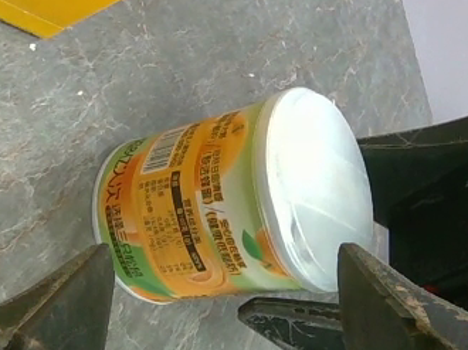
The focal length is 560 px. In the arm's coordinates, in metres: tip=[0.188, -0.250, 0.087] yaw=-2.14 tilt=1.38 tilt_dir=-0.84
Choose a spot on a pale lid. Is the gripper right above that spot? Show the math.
Pale lid: pixel (312, 177)
Where the gripper would land: (38, 288)
Error right in the image ≈ 0.044 m
Error up in the image ≈ 0.034 m
Image right, in the arm's axes = (cos(yaw), sin(yaw)) = (cos(-2.14), sin(-2.14)) = (-0.539, -0.842)
Image up, in the arm's axes = (-sin(yaw), cos(yaw)) = (0.842, -0.539)
Move = error right × image right + error up × image up = 0.044 × (-0.539, -0.842) + 0.034 × (0.842, -0.539) = (0.005, -0.055) m
Target = tip + move = (0.188, -0.250) + (0.005, -0.055) = (0.193, -0.305) m
Length of the move = √(0.005² + (-0.055)²) = 0.055 m
Lined up (within 0.02 m)? 0.055 ≥ 0.02, so no
